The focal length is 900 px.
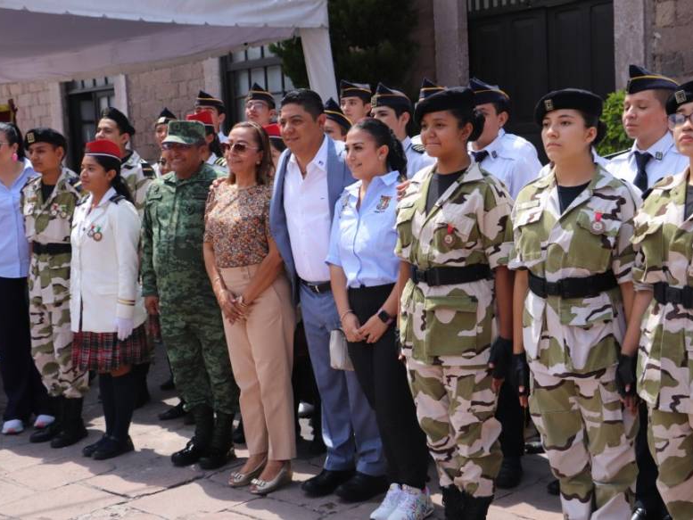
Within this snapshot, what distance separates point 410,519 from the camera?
13.8 ft

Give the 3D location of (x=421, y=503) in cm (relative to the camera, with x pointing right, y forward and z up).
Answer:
(36, 430, -116)

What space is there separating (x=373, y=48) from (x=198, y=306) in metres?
4.79

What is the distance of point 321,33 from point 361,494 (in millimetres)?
4548

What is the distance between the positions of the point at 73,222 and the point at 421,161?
89.0 inches

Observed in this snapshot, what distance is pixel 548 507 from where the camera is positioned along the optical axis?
4.40 m

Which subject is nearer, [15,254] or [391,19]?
[15,254]

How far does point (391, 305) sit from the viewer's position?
4277 mm

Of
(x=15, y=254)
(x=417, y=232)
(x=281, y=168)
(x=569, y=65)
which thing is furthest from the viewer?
(x=569, y=65)

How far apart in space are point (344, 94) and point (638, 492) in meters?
3.41

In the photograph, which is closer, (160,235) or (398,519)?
(398,519)

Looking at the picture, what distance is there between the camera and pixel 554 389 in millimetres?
3560

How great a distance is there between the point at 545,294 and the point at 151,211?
9.07 feet

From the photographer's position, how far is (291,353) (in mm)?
5036

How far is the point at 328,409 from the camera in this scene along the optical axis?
491cm

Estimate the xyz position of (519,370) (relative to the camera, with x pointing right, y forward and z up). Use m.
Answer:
(0.72, 3.74, -0.46)

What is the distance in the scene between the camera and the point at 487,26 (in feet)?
31.1

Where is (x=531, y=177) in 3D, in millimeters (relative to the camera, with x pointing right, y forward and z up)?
(1041, 5075, 463)

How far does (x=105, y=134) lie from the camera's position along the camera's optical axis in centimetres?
726

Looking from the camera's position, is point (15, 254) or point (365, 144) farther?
point (15, 254)

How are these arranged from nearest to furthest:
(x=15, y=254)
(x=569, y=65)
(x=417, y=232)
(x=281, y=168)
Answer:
(x=417, y=232), (x=281, y=168), (x=15, y=254), (x=569, y=65)

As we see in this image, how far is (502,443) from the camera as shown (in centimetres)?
481

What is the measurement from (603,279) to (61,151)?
13.3ft
